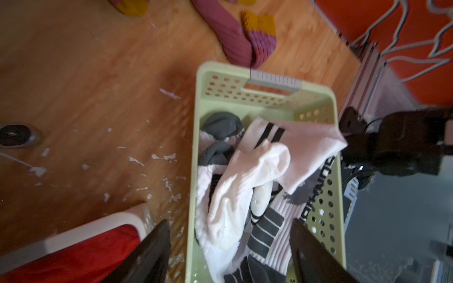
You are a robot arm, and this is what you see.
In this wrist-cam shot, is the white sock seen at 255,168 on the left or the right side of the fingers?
right

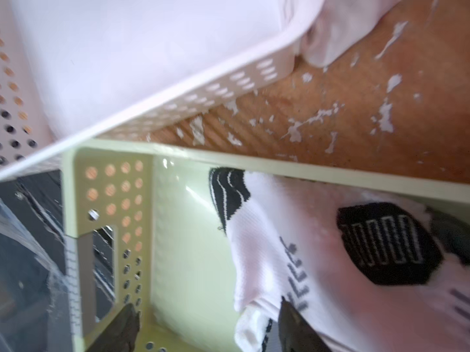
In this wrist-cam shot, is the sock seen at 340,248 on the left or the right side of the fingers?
right

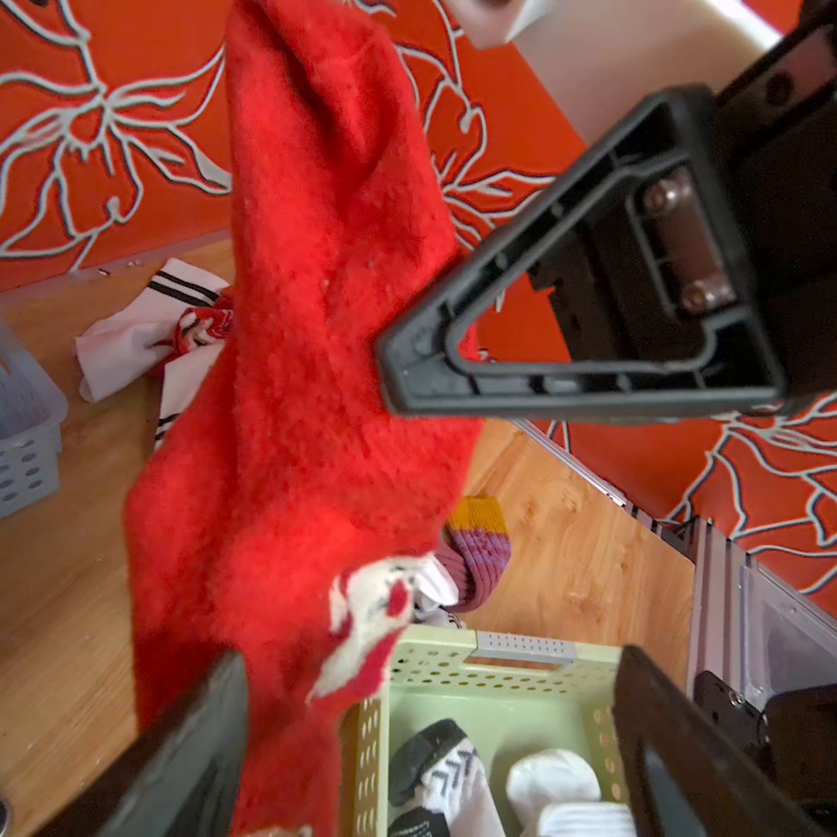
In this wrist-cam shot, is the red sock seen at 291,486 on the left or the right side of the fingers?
left

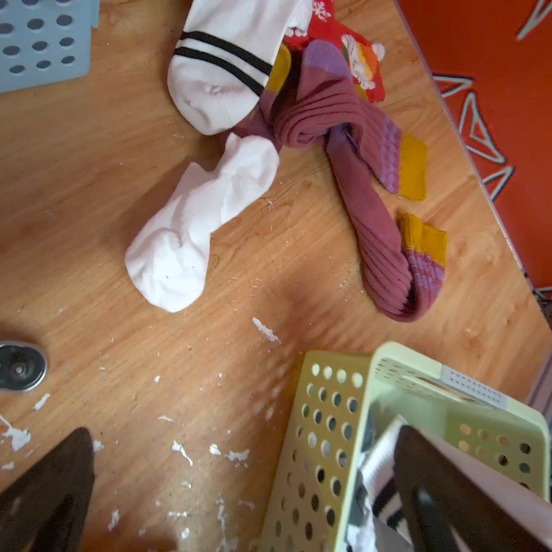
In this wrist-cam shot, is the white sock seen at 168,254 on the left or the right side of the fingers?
left

